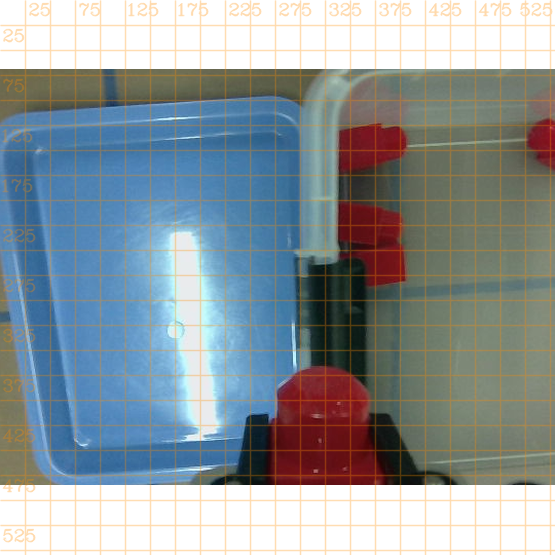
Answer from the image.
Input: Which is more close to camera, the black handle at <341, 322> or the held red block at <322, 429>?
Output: held red block
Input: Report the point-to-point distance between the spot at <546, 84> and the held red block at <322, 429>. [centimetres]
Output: 27.7
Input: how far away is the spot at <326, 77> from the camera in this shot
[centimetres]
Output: 24.1
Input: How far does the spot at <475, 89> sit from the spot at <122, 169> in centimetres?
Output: 27.9
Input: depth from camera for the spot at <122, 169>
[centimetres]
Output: 40.6
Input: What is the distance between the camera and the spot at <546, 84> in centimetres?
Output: 29.1
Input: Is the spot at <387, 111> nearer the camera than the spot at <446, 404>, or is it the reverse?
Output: spot at <387, 111>
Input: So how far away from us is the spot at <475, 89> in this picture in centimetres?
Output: 29.3
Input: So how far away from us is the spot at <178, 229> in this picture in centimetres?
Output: 41.7
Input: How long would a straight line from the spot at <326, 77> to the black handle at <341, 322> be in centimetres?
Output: 12.8
